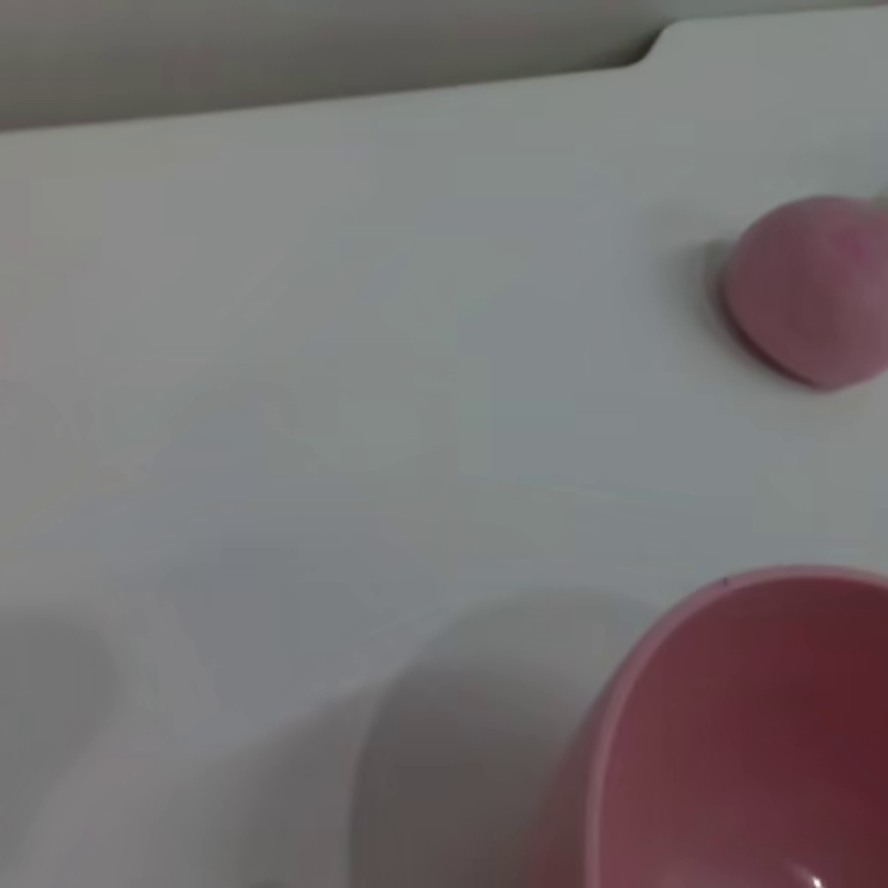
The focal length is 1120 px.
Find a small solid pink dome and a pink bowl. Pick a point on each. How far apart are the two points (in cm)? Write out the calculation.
Small solid pink dome: pixel (826, 287), depth ~ 35.5 cm
Pink bowl: pixel (752, 753), depth ~ 25.3 cm
Difference in the image plane ~ 13.3 cm
Depth difference = 35.5 - 25.3 = 10.2 cm
Straight-line distance = sqrt(difference in the image plane**2 + depth difference**2) = sqrt(13.3**2 + 10.2**2) = 16.8 cm
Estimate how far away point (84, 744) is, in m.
0.23
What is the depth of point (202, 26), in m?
0.36
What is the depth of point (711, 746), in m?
0.25
